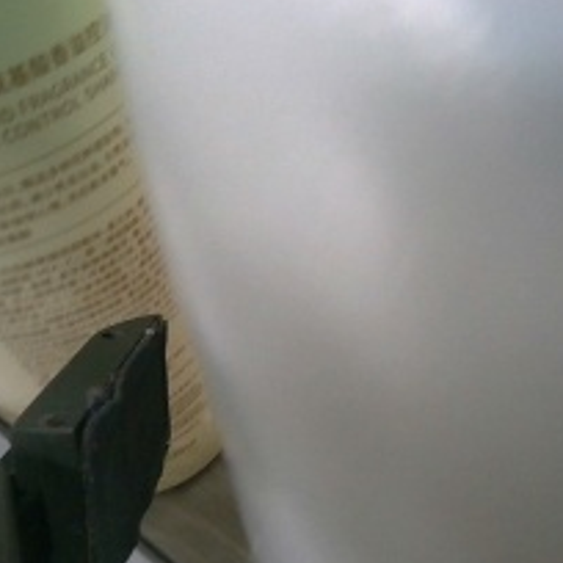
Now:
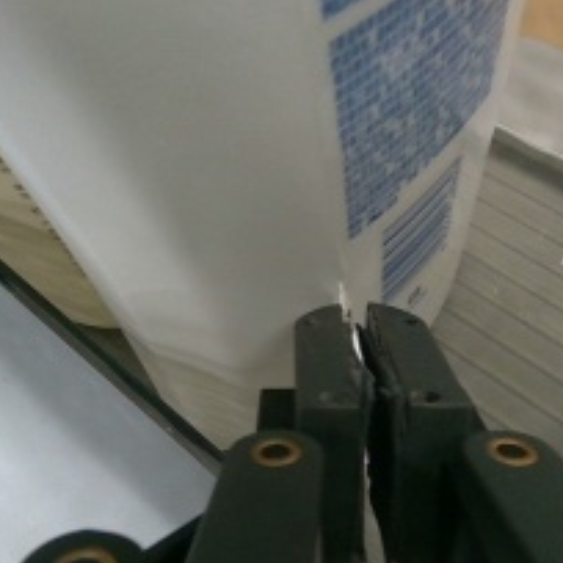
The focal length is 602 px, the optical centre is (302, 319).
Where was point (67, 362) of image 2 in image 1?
hidden
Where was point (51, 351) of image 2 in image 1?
hidden
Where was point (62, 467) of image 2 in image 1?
out of view
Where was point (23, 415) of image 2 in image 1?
out of view
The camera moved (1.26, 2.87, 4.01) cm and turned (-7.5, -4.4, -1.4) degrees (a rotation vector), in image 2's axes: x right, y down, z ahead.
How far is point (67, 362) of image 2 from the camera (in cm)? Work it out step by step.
Match in image 1: hidden, so can't triangulate
Depth ≈ 18.4 cm
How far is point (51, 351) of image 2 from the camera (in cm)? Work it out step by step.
Match in image 1: hidden, so can't triangulate
Depth ≈ 18.6 cm
